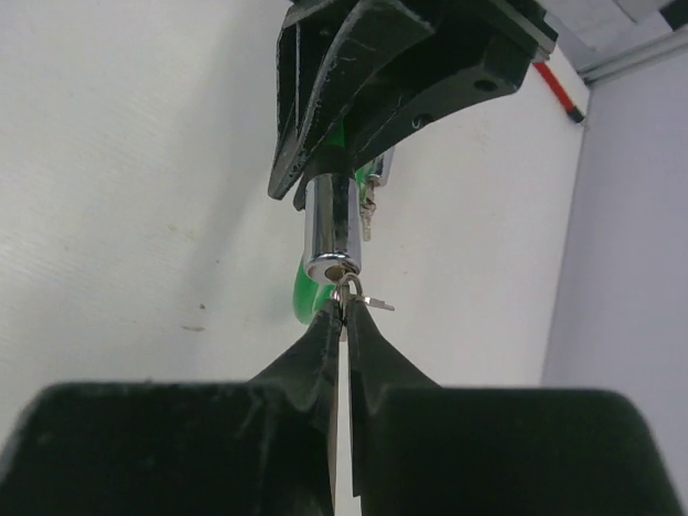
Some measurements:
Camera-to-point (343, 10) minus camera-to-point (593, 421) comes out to 4.7 in.
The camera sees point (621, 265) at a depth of 23.6 in.
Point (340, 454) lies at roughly 3.6 in from the camera.
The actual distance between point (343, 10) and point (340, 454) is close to 5.7 in.
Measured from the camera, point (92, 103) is 11.1 in away.
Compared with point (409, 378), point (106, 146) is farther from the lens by 7.9 in.
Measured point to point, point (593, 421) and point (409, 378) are 2.0 in apart.
